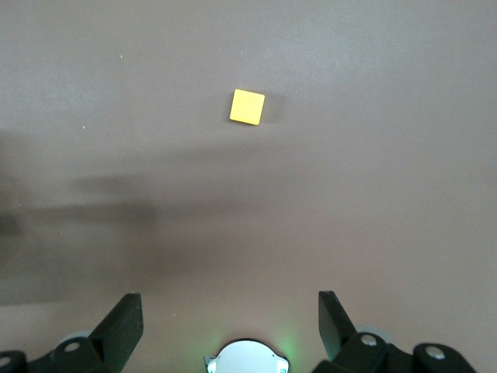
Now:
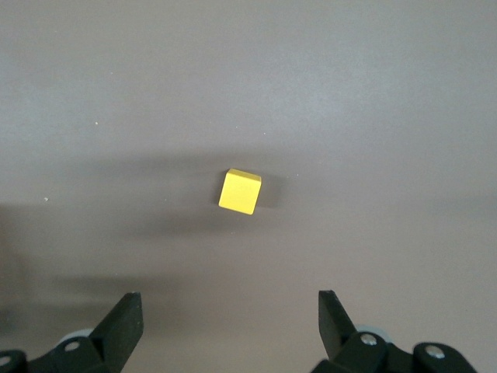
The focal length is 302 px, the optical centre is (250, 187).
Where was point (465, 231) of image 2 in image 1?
[445, 136]
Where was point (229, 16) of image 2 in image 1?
out of view
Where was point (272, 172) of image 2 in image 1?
[274, 91]
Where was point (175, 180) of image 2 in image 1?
[191, 104]
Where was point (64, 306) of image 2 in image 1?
[105, 220]
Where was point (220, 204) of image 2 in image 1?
[231, 118]
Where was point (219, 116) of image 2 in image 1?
[226, 43]
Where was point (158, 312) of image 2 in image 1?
[183, 221]
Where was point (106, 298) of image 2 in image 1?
[139, 212]
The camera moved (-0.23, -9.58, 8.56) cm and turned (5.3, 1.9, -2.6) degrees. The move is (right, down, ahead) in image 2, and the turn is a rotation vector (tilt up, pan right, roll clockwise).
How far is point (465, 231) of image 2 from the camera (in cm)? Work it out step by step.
In image 1: (445, 136)
Lens distortion: small
Corrected for the turn = (445, 136) rotated by (-5.3, -1.9, 2.6) degrees = (431, 173)
Parallax in y = 173 - 231 = -58 px
Pixels from centre = 173 - 187 = -14 px
Depth = (focal length * move down - pixels from centre * move ahead) / parallax = (302 * (-9.58) - (-14) * 8.56) / (-58) = (-2893.16 - (-119.84)) / (-58) = -2773.32 / (-58) = 47.8 cm
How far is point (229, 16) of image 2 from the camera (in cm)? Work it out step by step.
In image 1: out of view, so can't triangulate
Depth ≈ 42.3 cm
